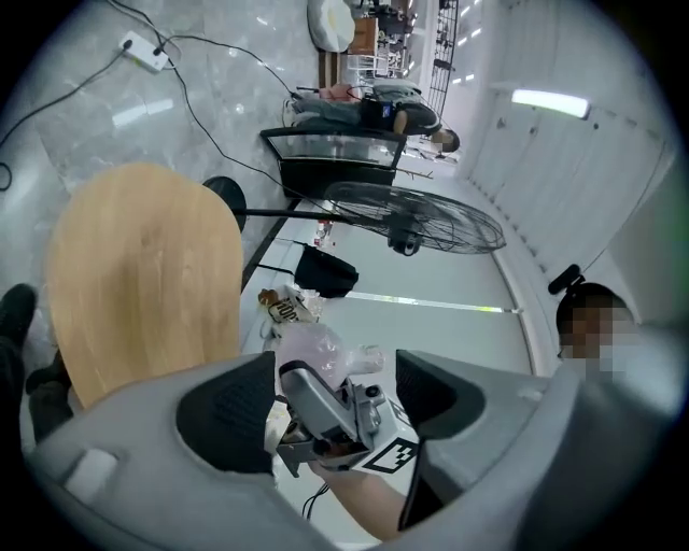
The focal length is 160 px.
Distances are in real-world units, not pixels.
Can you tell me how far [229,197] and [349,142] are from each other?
3.034ft

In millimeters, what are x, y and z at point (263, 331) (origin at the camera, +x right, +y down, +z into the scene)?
(-468, 344, 879)

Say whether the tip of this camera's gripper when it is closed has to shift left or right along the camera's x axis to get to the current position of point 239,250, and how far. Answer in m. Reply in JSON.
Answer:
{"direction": "left", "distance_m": 0.351}

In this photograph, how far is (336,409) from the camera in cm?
11.6

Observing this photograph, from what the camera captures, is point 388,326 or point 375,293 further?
point 375,293

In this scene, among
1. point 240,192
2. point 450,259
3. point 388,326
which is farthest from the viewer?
point 450,259

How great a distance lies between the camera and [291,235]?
1432mm

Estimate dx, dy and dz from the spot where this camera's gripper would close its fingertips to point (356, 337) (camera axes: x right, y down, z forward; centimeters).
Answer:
(9.9, 41.4, 103.7)

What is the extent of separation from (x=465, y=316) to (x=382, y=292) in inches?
31.33

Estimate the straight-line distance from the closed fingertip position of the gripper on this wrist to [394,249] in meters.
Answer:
0.72

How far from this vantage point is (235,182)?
87.1cm

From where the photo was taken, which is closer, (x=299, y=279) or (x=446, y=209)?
(x=446, y=209)

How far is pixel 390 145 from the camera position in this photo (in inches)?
37.96

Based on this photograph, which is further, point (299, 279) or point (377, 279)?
point (377, 279)

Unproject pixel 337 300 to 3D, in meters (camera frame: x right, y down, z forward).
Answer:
(-0.040, 0.222, 1.333)

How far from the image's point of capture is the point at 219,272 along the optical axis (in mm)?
412

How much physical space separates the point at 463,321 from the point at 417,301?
460mm

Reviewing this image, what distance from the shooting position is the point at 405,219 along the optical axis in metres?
0.63

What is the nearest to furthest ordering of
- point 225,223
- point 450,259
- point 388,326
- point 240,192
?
point 225,223 → point 240,192 → point 388,326 → point 450,259

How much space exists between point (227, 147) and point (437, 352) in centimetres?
201.9

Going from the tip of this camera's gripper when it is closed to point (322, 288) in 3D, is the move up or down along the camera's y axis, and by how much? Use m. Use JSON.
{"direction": "down", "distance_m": 0.060}

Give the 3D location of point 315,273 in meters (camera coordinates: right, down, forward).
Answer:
(-0.206, -0.001, 1.257)

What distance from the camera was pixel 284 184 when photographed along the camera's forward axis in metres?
1.53

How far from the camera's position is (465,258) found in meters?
1.66

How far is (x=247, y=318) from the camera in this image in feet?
3.05

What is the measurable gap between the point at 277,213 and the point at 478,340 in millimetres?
1767

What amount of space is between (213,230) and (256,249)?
1.02 metres
